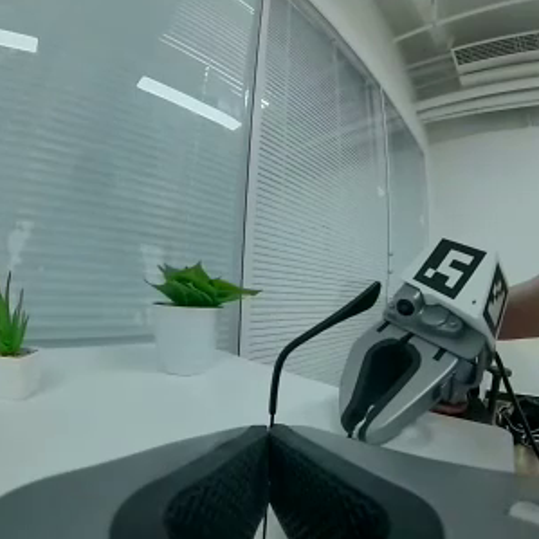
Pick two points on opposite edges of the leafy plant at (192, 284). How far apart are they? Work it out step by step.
True span: about 12.7 cm
Edges: (148, 284), (235, 284)
Apparent span = 235 - 148 = 87 px
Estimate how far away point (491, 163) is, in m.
2.007
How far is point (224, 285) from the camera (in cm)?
38.3
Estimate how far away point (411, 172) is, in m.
1.920
